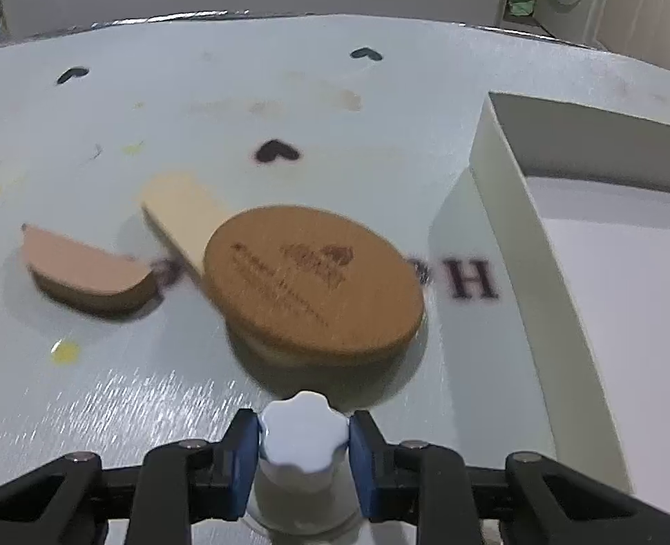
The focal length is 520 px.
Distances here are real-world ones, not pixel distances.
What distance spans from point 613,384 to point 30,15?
1.276 meters

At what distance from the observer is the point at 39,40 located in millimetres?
448

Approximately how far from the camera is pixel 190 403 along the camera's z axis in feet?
0.646

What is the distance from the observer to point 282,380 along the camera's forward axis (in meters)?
0.209

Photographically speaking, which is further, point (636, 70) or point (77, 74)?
point (636, 70)

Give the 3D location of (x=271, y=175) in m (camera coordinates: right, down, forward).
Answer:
(-0.037, -0.057, 0.299)

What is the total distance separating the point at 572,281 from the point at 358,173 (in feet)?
0.457

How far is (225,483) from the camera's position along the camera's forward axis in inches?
3.66

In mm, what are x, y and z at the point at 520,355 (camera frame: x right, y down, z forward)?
(86, 38, 226)

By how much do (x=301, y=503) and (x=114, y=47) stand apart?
0.443 meters

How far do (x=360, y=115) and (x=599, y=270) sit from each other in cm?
19.1

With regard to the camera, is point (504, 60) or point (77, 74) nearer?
point (77, 74)

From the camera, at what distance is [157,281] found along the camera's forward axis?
0.783 feet

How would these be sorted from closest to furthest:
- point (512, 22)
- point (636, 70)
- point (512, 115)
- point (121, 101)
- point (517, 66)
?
point (512, 115), point (121, 101), point (517, 66), point (636, 70), point (512, 22)

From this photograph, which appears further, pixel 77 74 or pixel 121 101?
pixel 77 74

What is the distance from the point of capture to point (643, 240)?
28.7 cm

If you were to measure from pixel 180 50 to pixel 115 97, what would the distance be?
0.093 meters

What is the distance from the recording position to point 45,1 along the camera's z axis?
0.916 metres

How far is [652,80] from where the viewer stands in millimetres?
489

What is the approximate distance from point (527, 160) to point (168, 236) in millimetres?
227

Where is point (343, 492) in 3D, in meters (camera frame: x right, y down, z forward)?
(0.003, 0.071, 0.156)

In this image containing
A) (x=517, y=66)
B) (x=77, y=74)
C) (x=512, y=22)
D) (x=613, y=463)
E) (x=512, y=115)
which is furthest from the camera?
(x=512, y=22)

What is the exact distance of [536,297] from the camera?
0.729ft
